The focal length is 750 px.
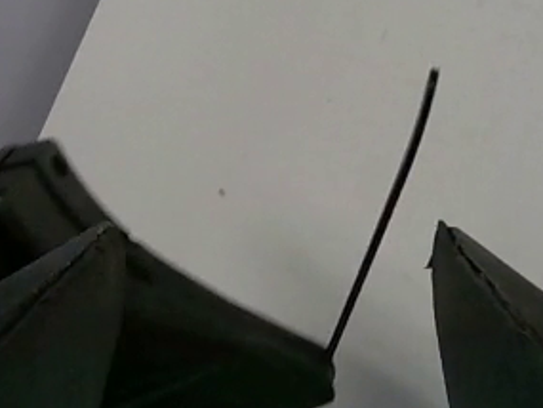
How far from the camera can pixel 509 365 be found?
9.3cm

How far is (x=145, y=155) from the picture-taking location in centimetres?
57.7

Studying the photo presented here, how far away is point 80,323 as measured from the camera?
0.123 meters

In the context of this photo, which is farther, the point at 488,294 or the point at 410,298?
the point at 410,298

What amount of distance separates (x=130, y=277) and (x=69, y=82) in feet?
1.596

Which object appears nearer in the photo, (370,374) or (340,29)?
(370,374)

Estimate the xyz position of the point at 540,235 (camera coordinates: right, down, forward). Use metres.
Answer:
(0.129, 0.015, 0.354)

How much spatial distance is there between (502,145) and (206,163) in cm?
22.2

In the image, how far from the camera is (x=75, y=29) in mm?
714

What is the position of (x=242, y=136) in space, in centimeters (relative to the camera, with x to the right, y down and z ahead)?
(-1.9, -4.6, 50.8)

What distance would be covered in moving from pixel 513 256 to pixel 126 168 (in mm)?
328

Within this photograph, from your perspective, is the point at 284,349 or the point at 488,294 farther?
the point at 284,349

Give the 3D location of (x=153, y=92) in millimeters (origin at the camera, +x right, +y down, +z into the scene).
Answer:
(-92, -88, 586)

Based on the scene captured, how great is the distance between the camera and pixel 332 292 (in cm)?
43.1

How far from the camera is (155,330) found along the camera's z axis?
0.748ft

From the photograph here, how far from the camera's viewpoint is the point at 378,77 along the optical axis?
1.440ft

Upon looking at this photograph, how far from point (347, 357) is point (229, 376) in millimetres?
189

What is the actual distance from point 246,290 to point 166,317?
0.250 metres

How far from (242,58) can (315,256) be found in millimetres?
162

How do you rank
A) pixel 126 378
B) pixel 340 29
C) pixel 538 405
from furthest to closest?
1. pixel 340 29
2. pixel 126 378
3. pixel 538 405

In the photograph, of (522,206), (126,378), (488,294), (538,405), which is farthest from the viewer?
(522,206)

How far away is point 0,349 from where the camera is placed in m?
0.092

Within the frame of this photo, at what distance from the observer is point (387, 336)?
401 millimetres
